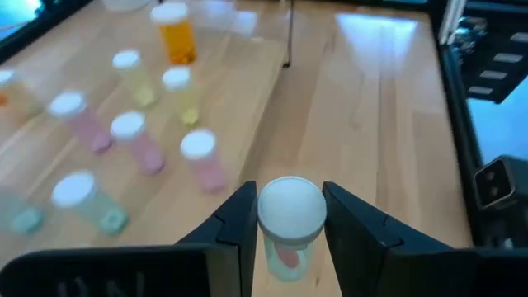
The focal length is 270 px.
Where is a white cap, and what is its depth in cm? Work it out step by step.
Position in the image: (292, 203)
Edges: (279, 243), (302, 178)
Apparent size = sqrt((302 - 279)^2 + (243 - 178)^2) = 69 px
Physical size: about 2.7 cm
Distance from the camera = focal length * physical size / apparent size = 270 * 2.7 / 69 = 10.6 cm
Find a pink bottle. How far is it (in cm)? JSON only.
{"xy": [68, 108], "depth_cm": 23.6}
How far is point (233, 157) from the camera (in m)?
0.275
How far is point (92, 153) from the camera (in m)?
0.282
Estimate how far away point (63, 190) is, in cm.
18.5
